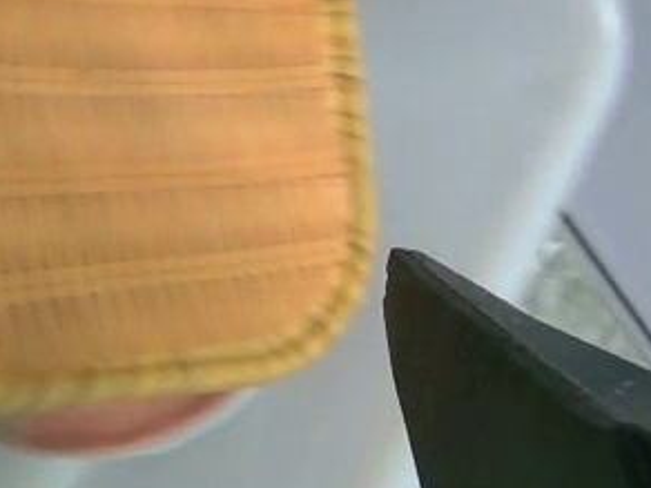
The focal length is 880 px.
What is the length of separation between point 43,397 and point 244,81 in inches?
5.13

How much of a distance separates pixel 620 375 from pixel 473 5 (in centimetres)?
31.2

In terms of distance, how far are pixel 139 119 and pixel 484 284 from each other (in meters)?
0.132

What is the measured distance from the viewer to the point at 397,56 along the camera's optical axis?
0.423 m

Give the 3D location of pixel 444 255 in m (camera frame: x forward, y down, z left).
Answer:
(0.336, 0.003, -0.042)

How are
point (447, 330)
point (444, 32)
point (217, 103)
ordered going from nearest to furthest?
1. point (447, 330)
2. point (217, 103)
3. point (444, 32)

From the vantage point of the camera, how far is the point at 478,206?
13.59 inches

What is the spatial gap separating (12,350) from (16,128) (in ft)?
0.215

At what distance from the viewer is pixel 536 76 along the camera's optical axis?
14.86 inches

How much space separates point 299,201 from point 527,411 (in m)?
0.219

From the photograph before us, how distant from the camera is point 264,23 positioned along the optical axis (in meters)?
0.309

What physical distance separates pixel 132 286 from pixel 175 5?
9.7 cm

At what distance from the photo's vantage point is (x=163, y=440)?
279mm

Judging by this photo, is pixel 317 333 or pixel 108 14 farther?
pixel 317 333

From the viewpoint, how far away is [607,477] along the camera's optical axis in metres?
0.081

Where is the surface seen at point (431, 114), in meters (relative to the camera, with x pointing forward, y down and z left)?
(0.398, -0.058, -0.046)

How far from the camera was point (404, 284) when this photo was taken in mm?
142

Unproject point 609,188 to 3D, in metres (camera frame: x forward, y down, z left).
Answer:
(0.551, -0.035, -0.165)

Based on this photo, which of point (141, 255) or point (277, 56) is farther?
point (277, 56)

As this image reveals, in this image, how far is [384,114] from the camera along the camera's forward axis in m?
0.418

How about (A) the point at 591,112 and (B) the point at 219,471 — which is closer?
(B) the point at 219,471

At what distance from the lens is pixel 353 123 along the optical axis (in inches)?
13.04

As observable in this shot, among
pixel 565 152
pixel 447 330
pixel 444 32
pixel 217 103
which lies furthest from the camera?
pixel 444 32
